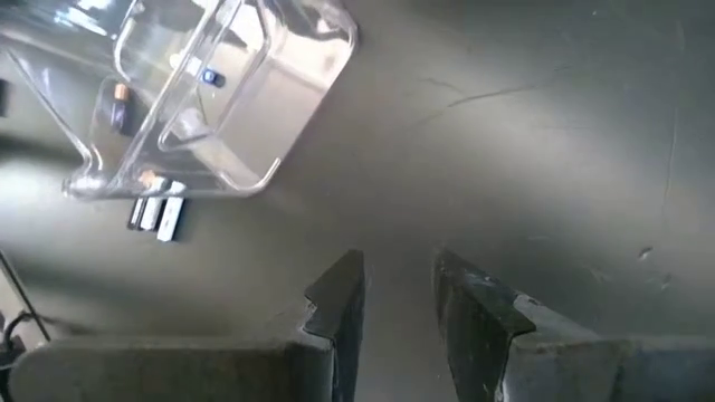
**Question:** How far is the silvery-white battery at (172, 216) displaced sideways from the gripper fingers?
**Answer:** 6.2 inches left.

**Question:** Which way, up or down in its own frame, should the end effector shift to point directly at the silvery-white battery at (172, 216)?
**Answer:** Down.

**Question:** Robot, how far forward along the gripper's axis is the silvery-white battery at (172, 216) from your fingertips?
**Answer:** Approximately 6.4 inches.

